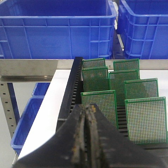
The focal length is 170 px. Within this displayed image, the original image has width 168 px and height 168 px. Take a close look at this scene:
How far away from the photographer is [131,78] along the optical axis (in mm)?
361

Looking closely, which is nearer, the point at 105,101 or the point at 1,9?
the point at 105,101

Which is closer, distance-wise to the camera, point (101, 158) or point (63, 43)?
point (101, 158)

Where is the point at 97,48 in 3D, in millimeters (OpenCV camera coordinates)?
(46, -117, 567)

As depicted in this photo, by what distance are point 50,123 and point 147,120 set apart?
0.651 feet

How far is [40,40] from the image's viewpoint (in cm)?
55.6

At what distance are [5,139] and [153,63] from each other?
1.168 meters

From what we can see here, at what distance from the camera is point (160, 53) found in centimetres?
57.3

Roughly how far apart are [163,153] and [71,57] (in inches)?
16.35

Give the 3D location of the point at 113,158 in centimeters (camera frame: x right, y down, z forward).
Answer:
(1.0, 2.5, 6.0)

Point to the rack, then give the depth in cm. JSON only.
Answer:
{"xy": [66, 101], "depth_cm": 27.3}

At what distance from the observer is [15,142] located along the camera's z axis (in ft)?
2.576

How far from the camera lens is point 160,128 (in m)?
0.275

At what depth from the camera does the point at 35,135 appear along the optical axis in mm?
344

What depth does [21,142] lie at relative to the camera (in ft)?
2.784

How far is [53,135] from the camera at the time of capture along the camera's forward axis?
0.082 meters

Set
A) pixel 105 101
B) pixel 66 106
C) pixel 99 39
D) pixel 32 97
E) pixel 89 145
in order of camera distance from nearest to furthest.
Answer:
1. pixel 89 145
2. pixel 66 106
3. pixel 105 101
4. pixel 99 39
5. pixel 32 97

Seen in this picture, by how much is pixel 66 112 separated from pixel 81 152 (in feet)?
0.553
